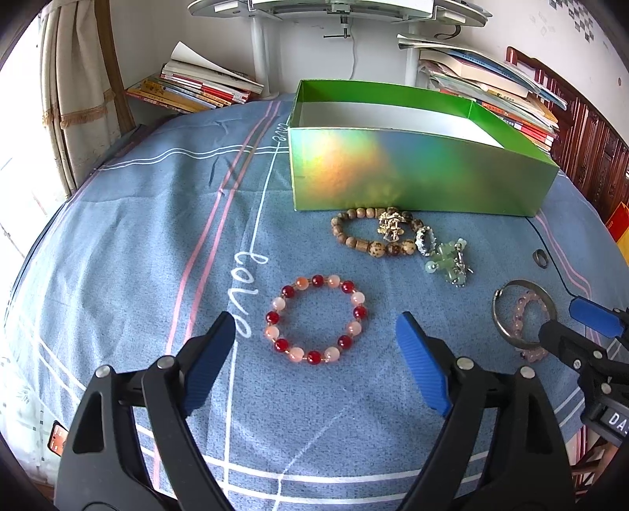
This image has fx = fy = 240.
**Question:** By how much does the camera's distance to point 214,230 exceed its distance to point 214,347? Roughly is fine.
**Answer:** 106 mm

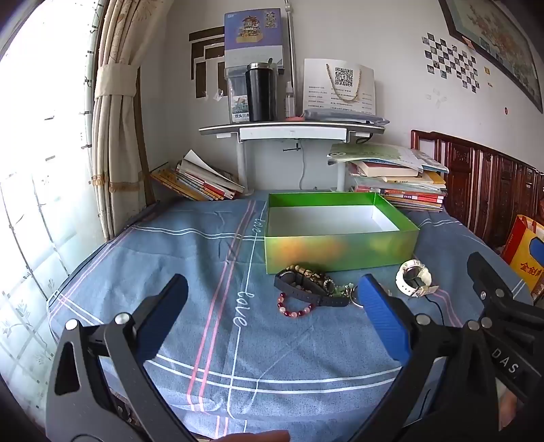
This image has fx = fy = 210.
**Question:** By how much does the camera's distance to point 386,117 exceed its distance to point 363,165? Roughly is fine.
**Answer:** 142 mm

